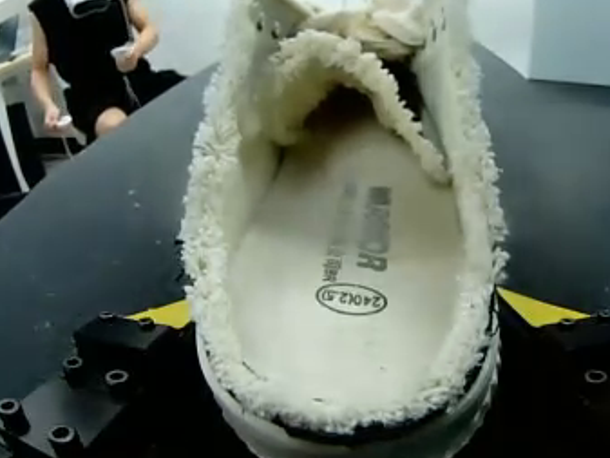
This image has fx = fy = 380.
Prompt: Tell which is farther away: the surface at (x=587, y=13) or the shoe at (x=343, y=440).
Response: the surface at (x=587, y=13)

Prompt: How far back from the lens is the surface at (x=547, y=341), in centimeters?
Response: 7.1 cm

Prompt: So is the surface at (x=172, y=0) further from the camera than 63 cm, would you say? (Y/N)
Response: Y

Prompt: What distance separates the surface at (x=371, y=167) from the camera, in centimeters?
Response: 12.6 cm

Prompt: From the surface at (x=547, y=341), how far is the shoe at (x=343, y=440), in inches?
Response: 1.9 in

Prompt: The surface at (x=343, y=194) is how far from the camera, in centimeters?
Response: 12.2 cm

